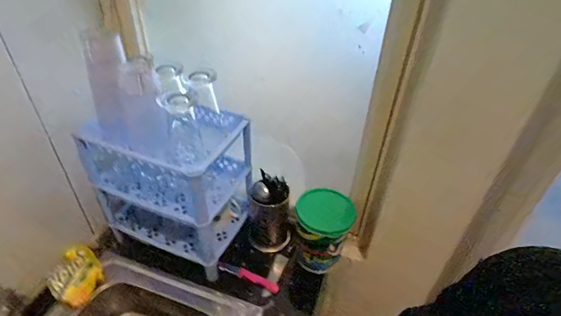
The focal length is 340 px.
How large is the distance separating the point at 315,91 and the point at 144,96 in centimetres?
35.4

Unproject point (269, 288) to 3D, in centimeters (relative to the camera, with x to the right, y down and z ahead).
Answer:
(-2.5, 30.8, 80.3)

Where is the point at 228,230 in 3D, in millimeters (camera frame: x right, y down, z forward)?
(-137, 190, 886)

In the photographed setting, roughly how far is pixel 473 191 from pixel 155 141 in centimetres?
65.7

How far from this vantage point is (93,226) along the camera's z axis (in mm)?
882

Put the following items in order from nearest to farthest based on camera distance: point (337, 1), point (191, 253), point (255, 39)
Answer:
point (337, 1), point (255, 39), point (191, 253)

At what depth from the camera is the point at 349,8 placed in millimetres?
593

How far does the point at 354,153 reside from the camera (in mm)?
813

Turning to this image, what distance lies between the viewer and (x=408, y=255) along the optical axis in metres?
0.840

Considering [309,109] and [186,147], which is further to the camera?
[309,109]

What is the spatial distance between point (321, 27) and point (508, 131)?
375 mm

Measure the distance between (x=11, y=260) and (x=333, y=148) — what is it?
2.688 feet

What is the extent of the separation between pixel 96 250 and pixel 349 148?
2.224 feet

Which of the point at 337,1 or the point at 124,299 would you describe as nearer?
the point at 337,1

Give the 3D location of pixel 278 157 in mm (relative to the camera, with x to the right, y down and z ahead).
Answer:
(-6, -1, 849)

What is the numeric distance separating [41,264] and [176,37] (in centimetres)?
65.5

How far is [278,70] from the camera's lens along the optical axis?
754mm

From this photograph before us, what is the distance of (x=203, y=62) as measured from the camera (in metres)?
0.836

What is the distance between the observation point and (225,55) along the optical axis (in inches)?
31.52

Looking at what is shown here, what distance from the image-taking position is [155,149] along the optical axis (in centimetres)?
69.4

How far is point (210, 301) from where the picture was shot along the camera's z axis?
0.764m

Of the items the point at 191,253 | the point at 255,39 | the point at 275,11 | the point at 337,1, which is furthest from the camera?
the point at 191,253

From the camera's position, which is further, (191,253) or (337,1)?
(191,253)
